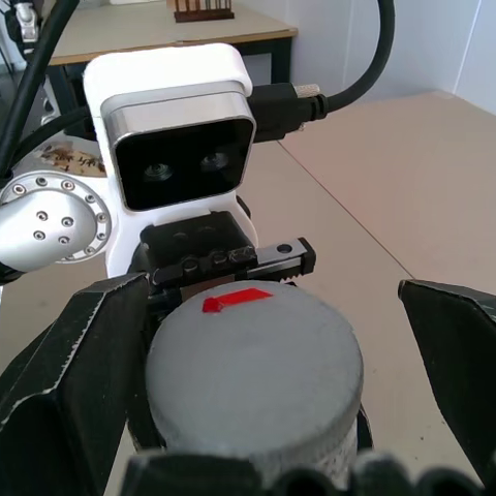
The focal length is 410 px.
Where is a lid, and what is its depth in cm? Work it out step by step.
Location: (253, 357)
Opposite edges: (145, 365), (361, 391)
Span in pixels = sqrt((361 - 145)^2 + (391 - 365)^2) = 218 px
Real span: about 4.3 cm
Depth = focal length * real span / span in pixels = 410 * 4.3 / 218 = 8.1 cm
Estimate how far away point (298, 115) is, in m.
0.133
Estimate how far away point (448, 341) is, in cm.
8.3
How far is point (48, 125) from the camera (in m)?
0.156
